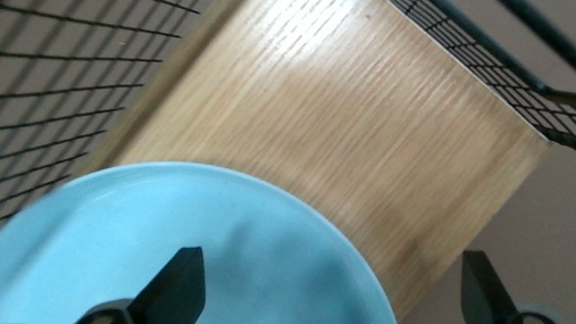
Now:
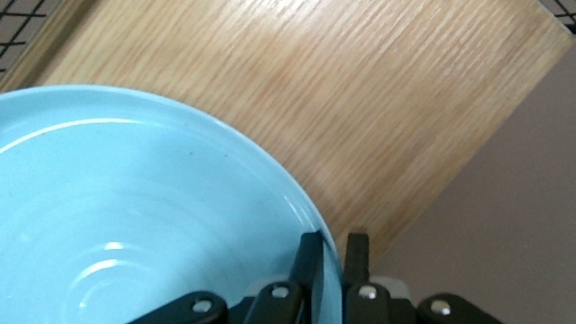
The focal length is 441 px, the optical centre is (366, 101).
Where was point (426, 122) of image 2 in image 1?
[424, 218]
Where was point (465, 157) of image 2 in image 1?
[459, 248]
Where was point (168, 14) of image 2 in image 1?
[206, 129]
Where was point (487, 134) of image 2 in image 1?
[478, 228]
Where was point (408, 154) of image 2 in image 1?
[409, 245]
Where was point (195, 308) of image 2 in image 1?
on the gripper
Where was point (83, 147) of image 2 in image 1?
[132, 241]
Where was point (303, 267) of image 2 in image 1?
on the gripper
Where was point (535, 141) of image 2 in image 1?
[535, 207]
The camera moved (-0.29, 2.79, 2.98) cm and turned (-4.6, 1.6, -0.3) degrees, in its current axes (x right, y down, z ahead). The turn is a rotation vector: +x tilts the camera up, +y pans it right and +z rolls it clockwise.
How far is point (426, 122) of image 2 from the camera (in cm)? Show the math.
In image 1: (424, 218)
Lens distortion: small
Without the rotation = (424, 218) rotated by (4.6, -1.6, 0.3) degrees = (410, 181)
Shift in y = 181 - 122 = 59 px
Pixels from centre = 181 - 101 = 80 px
Depth = (focal length · move down - pixels from centre · move ahead) / shift = (441 · 2.79 - 80 · 2.98) / 59 = (1230.39 - 238.4) / 59 = 991.99 / 59 = 16.8 cm
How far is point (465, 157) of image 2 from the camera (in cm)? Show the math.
In image 1: (459, 248)
Lens distortion: small
Without the rotation = (459, 248) rotated by (4.6, -1.6, 0.3) degrees = (444, 209)
Shift in y = 209 - 157 = 52 px
Pixels from centre = 209 - 101 = 108 px
Depth = (focal length · move down - pixels from centre · move ahead) / shift = (441 · 2.79 - 108 · 2.98) / 52 = (1230.39 - 321.84) / 52 = 908.55 / 52 = 17.5 cm
